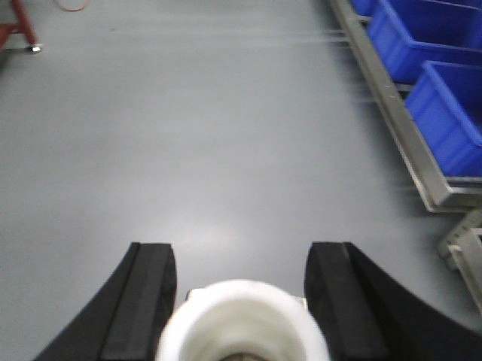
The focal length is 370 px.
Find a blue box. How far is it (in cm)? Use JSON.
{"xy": [444, 101], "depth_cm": 115.3}
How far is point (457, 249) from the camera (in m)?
1.14
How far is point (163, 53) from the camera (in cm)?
198.5
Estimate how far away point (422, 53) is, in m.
1.33
